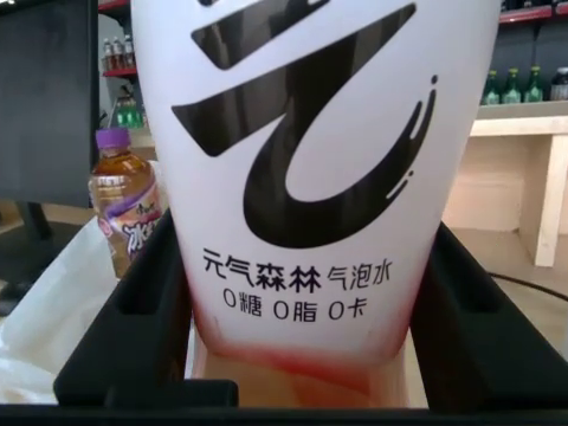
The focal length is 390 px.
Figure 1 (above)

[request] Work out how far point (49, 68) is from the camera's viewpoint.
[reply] Point (49, 68) appears at a camera distance of 20.9 inches.
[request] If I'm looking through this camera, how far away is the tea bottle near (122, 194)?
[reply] From where the picture was taken, the tea bottle near (122, 194) is about 13.9 inches away.
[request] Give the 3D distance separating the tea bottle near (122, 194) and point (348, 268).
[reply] The estimated distance from point (348, 268) to the tea bottle near (122, 194) is 12.7 inches.
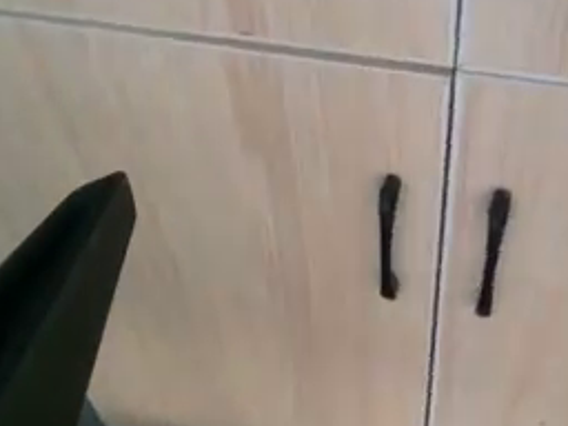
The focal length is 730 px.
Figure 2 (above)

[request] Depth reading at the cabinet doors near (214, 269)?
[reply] The cabinet doors near (214, 269) are at a depth of 27.4 inches.
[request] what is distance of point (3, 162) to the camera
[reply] From where the picture was taken, point (3, 162) is about 25.5 inches away.
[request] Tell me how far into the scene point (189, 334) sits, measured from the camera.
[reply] The camera is separated from point (189, 334) by 32.9 inches.
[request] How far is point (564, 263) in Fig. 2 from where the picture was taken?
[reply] Measured from the camera, point (564, 263) in Fig. 2 is 20.8 inches away.
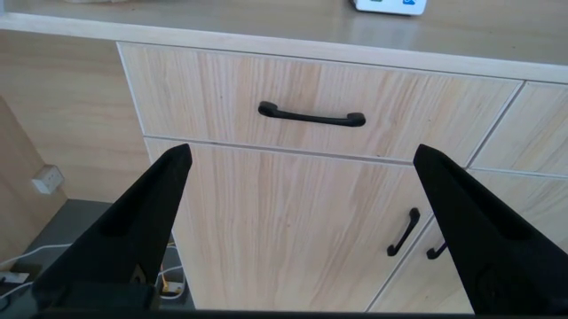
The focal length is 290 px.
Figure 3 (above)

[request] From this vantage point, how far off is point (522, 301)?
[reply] Point (522, 301) lies at roughly 2.7 inches from the camera.
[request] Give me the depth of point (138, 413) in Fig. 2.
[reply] Relative to the camera, point (138, 413) in Fig. 2 sits at a depth of 44.2 inches.
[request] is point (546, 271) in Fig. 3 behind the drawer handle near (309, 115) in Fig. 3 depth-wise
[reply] No
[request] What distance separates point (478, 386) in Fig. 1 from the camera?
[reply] Measured from the camera, point (478, 386) in Fig. 1 is 2.7 inches away.
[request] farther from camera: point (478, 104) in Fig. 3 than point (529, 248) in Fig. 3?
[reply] Yes
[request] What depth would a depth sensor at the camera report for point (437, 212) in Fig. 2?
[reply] Point (437, 212) in Fig. 2 is at a depth of 20.6 inches.
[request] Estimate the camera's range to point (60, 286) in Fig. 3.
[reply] The camera depth at point (60, 286) in Fig. 3 is 2.5 inches.
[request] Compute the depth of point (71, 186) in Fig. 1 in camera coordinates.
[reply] The camera sees point (71, 186) in Fig. 1 at a depth of 20.7 inches.
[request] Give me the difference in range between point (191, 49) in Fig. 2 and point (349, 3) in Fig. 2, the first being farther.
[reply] The front-to-back separation from point (349, 3) in Fig. 2 back to point (191, 49) in Fig. 2 is 2.6 inches.
